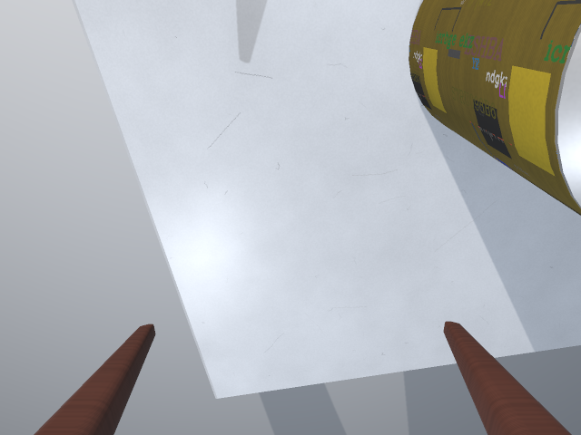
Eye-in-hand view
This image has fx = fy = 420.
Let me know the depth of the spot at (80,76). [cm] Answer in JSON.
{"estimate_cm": 75.6}

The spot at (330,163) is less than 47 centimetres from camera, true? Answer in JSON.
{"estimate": true}

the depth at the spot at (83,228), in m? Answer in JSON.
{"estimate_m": 0.886}

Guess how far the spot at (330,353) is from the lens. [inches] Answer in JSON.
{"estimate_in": 9.5}

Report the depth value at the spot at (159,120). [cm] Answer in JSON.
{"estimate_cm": 18.3}

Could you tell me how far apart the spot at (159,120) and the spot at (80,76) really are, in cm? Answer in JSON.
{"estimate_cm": 69.0}

